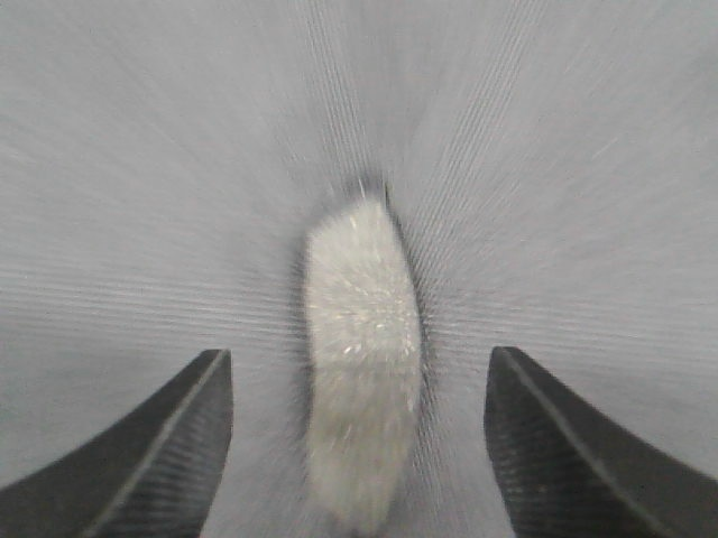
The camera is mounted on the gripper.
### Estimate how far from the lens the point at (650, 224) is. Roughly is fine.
19 centimetres

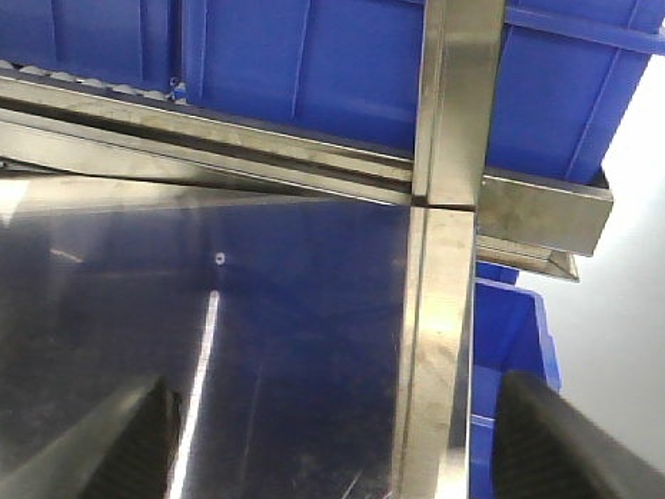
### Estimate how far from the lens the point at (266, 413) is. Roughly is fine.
44 centimetres

